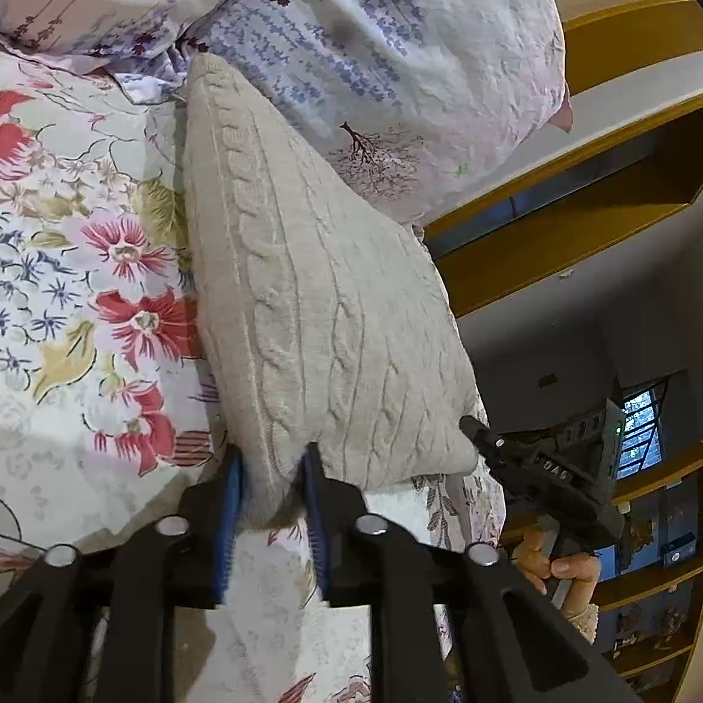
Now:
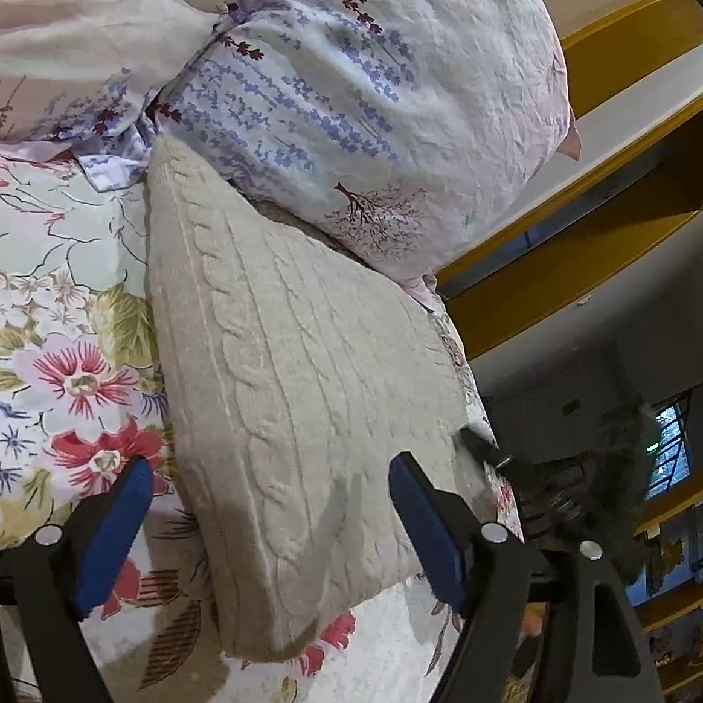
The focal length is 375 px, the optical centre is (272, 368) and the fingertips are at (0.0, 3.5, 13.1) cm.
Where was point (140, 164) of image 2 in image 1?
[171, 84]
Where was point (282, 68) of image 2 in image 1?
[305, 15]
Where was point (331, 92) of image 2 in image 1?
[346, 41]
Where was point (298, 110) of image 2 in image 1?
[315, 53]
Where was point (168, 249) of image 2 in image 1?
[198, 147]
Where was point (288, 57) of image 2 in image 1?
[312, 7]
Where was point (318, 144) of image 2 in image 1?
[330, 85]
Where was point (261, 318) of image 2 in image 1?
[278, 202]
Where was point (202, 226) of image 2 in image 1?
[230, 127]
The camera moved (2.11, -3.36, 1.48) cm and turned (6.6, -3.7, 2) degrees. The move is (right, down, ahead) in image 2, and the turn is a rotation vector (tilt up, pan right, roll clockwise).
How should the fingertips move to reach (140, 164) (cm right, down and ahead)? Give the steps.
Match in image 1: (171, 84)
Lens distortion: too large to triangulate
Estimated depth: about 18.9 cm
Right of the camera: about -7.8 cm
Down from the camera: about -12.1 cm
From the fingertips = (right, down, depth) - fingertips = (-7.8, -12.1, 18.9) - (0.0, 3.5, 13.1) = (-7.8, -15.6, 5.8) cm
Between the fingers? no
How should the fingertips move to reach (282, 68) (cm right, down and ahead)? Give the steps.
Match in image 1: (305, 15)
Lens distortion: too large to triangulate
Estimated depth: about 19.0 cm
Right of the camera: about 0.7 cm
Down from the camera: about -20.0 cm
From the fingertips = (right, down, depth) - fingertips = (0.7, -20.0, 19.0) - (0.0, 3.5, 13.1) = (0.7, -23.5, 5.9) cm
Between the fingers? no
